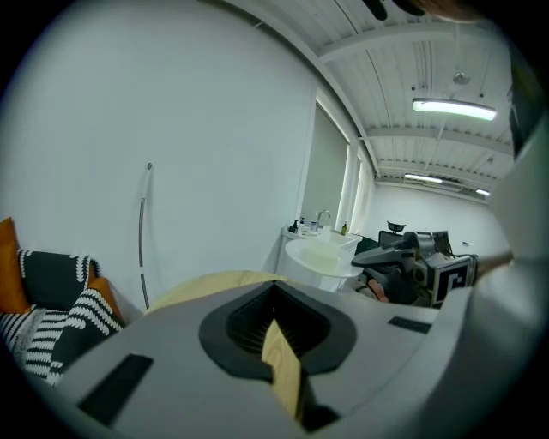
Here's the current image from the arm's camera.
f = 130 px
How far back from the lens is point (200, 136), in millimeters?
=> 583 millimeters.
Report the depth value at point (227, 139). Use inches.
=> 27.0 inches.
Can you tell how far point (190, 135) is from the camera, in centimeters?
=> 54.7 centimeters.
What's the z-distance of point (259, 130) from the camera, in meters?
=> 0.808 meters.
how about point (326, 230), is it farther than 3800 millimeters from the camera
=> No.
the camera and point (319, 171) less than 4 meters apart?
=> Yes.
